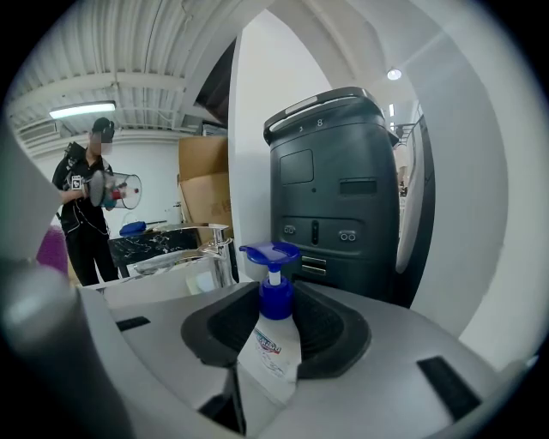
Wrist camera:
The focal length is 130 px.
pixel x=184, y=291 camera range - 30.6 centimetres
pixel x=364, y=192 distance to camera - 35.4 centimetres
farther from camera (pixel x=193, y=200 vs pixel x=179, y=141) - Pixel x=193, y=200
pixel x=339, y=105 or pixel x=282, y=98 farther away - Pixel x=282, y=98
camera range to pixel x=267, y=225 - 84.4 centimetres
distance pixel x=193, y=200 to pixel x=179, y=141 - 35.0 centimetres
